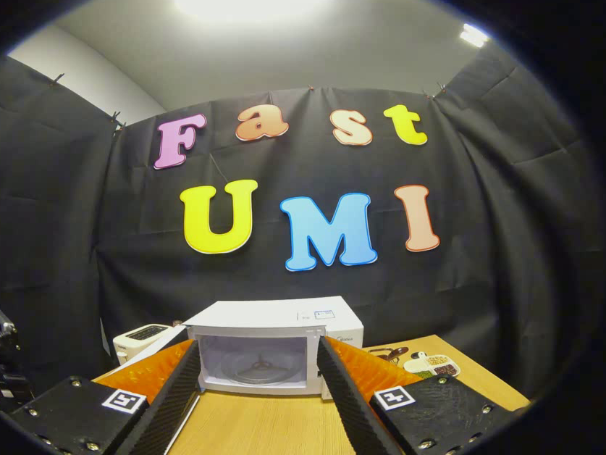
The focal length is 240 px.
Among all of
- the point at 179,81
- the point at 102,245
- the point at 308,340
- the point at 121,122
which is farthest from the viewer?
the point at 179,81

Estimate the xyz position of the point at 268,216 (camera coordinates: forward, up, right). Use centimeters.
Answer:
(86.5, 4.5, -13.0)

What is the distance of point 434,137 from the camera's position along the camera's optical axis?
0.953 metres

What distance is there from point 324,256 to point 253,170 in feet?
1.570

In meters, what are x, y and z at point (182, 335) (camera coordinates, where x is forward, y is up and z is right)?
(0.417, -0.278, -0.262)

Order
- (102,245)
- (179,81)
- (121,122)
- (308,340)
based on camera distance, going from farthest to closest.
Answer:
(179,81)
(121,122)
(102,245)
(308,340)

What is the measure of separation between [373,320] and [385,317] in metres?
0.048

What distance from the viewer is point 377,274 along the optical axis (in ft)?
2.699

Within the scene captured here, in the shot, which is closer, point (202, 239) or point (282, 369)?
point (282, 369)

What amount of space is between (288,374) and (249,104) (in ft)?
4.099

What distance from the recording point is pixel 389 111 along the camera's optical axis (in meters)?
0.993

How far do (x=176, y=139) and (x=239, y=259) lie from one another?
73.3 centimetres

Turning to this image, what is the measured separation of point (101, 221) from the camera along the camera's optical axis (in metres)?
0.781

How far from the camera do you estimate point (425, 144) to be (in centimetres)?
94.5

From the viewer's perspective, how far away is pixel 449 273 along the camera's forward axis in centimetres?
81.1

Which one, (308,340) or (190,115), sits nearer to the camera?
(308,340)

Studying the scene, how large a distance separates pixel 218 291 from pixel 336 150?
0.807m

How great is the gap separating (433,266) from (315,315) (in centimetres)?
59.4

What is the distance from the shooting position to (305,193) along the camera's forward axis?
88.8 cm

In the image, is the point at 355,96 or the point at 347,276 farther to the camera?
the point at 355,96

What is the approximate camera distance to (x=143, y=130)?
36.80 inches

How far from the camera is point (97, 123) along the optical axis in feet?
2.709

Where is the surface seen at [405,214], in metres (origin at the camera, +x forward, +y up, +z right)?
(0.873, 0.063, 0.417)
